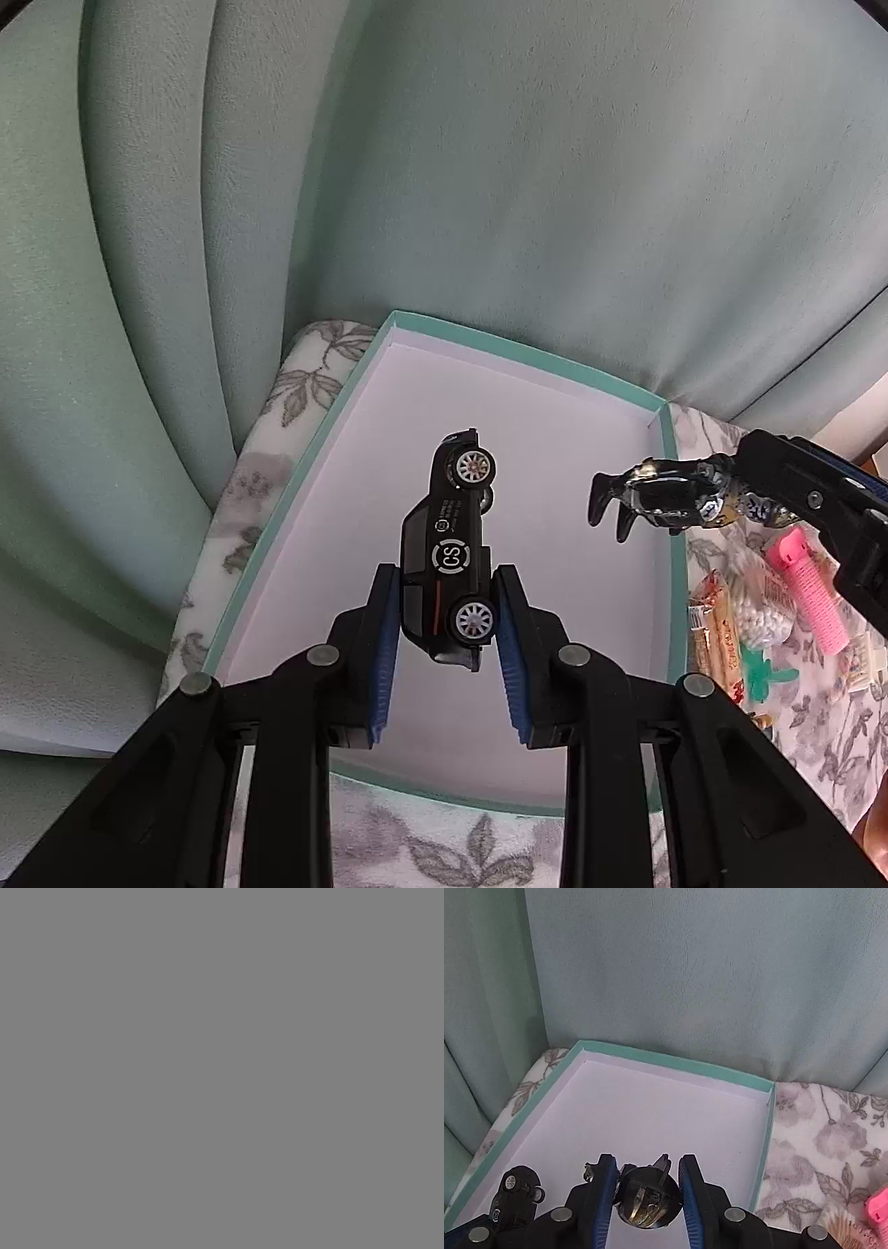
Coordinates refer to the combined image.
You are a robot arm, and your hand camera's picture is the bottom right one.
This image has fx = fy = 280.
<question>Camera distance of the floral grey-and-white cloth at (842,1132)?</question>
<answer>24.6 cm</answer>
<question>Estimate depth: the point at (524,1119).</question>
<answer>25.8 cm</answer>
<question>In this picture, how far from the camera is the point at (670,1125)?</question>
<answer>26.5 cm</answer>
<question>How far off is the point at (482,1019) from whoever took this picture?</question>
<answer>22.7 cm</answer>
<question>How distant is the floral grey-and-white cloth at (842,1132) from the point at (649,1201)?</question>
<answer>24.4 cm</answer>
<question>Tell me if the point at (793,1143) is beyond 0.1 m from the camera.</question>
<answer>yep</answer>
